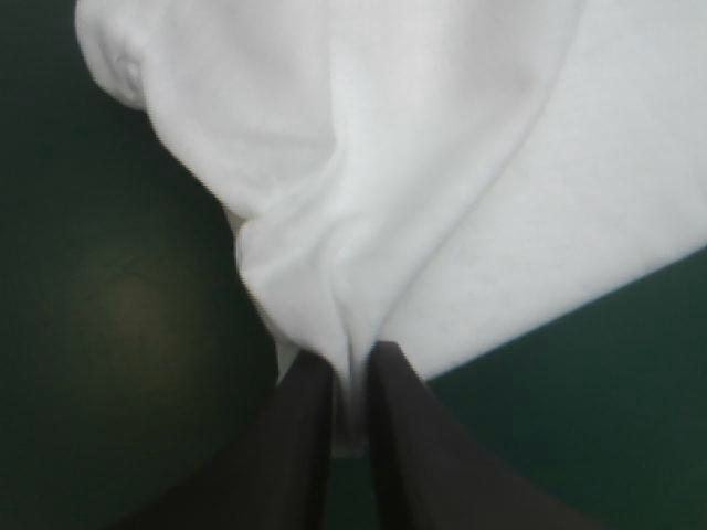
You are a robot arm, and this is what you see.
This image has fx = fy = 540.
- point x=217, y=116 distance from lens: 0.125 m.
- camera-to-point x=699, y=452 distance: 0.162 m.
- distant one of point x=241, y=87, point x=684, y=387: Point x=684, y=387.
